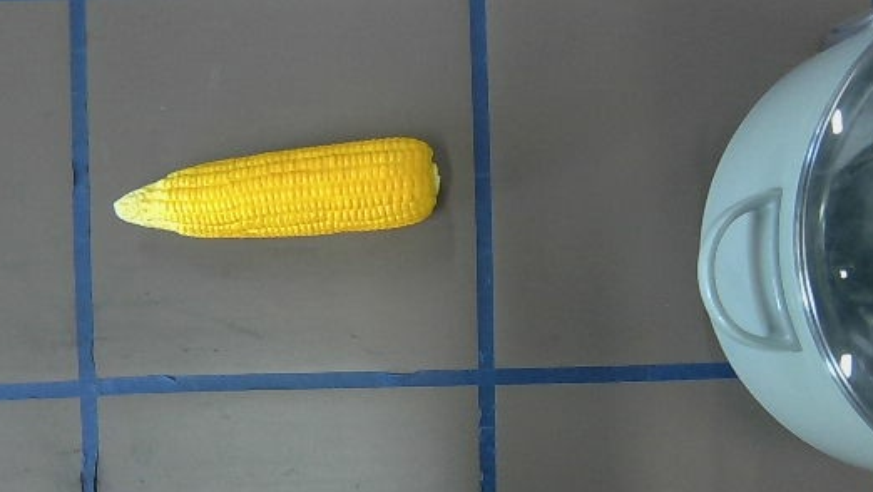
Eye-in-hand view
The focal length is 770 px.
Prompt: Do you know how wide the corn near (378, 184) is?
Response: I'd say 4.7 cm.

